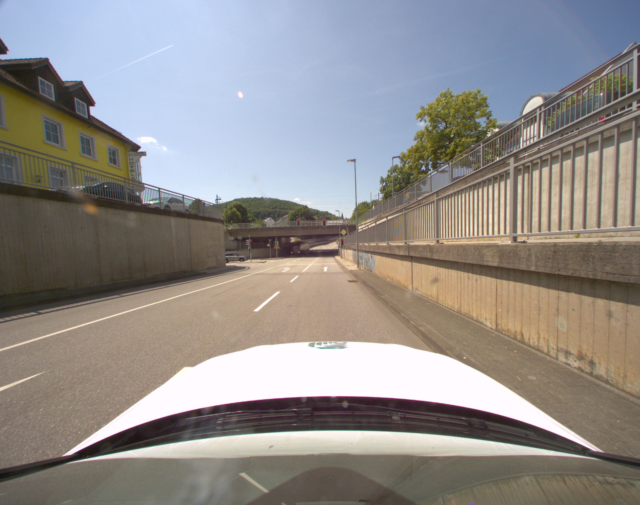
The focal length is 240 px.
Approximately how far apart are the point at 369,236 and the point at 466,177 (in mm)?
10768

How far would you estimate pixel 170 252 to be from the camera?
15247mm

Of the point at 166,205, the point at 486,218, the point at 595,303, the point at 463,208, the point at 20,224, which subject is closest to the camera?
the point at 595,303

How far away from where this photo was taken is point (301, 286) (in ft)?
35.5

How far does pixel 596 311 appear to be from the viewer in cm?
239

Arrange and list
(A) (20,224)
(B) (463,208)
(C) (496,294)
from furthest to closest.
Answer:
(A) (20,224), (B) (463,208), (C) (496,294)

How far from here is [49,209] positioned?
8.61 m

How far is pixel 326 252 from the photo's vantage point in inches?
2746

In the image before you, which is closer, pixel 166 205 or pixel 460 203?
pixel 460 203

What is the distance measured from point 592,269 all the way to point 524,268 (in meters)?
0.82

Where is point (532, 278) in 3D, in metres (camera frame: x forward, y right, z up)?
(3.13, 2.72, -0.35)

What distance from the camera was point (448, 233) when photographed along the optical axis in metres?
5.42

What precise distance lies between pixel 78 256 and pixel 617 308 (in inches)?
572

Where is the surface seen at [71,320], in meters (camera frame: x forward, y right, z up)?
(5.54, -5.85, -1.58)

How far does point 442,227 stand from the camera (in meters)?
5.68

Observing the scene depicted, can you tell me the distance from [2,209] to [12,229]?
25.0 inches

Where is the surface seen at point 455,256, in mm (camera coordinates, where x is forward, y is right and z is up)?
(4814, 2630, -107)

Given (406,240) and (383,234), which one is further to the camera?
(383,234)

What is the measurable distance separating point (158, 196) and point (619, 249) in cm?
1797

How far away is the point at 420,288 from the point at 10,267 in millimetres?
12663

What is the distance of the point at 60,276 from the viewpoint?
350 inches

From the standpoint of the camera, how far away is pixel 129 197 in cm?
1227

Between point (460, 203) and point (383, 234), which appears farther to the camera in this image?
point (383, 234)
